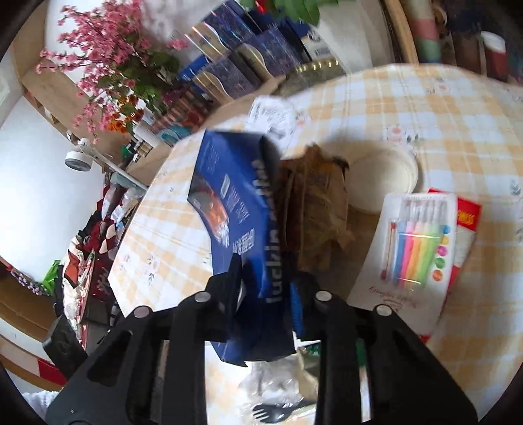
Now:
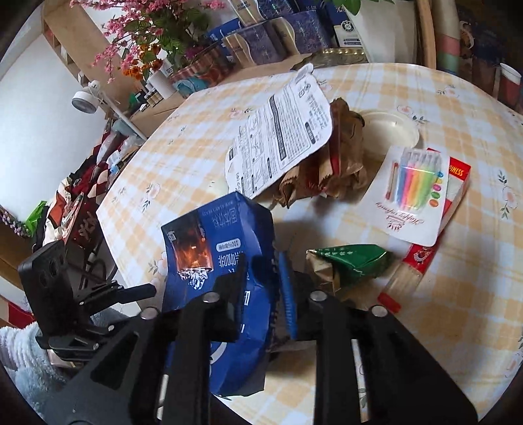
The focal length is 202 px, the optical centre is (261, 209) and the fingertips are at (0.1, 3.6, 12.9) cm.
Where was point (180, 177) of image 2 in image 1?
[175, 249]
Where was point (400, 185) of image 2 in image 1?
[397, 261]
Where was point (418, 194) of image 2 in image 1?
[419, 269]
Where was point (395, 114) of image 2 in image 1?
[386, 140]
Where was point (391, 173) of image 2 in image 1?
[388, 238]
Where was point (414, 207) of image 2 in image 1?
[414, 283]
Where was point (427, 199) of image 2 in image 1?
[429, 272]
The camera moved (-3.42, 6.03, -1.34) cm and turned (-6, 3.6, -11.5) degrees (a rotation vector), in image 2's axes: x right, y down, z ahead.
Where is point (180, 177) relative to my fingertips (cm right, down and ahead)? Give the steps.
Match in image 1: (175, 249)
Lens distortion: too large to triangulate
Estimated depth: about 33.3 cm
Right of the camera: about -14.4 cm
Down from the camera: about -5.8 cm
From the fingertips = (right, down, depth) - fingertips = (-14.4, -5.8, 33.3) - (0.1, 3.6, 12.9) = (-14.5, -9.4, 20.4) cm
Would closing now pinch that exact spot? no
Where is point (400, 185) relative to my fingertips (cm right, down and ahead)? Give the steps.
Match in image 1: (397, 261)
Lens distortion: too large to triangulate
Estimated depth: about 13.7 cm
Right of the camera: about 11.4 cm
Down from the camera: about -2.0 cm
From the fingertips = (right, down, depth) - fingertips = (11.4, -2.0, 13.7) - (0.1, 3.6, 12.9) = (11.3, -5.6, 0.8) cm
Would closing now pinch that exact spot? no
